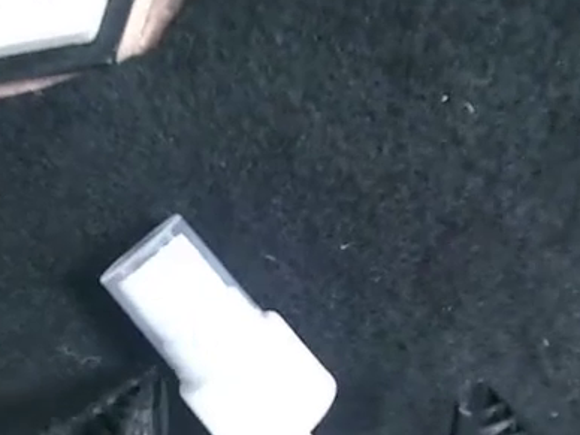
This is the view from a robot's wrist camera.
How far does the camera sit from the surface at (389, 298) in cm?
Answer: 13.4 cm
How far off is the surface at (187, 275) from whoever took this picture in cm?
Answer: 11.0 cm
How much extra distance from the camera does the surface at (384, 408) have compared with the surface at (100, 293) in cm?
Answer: 2.1 cm
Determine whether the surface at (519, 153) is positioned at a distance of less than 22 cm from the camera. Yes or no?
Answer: yes
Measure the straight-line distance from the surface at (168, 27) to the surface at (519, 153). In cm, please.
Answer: 6.9 cm
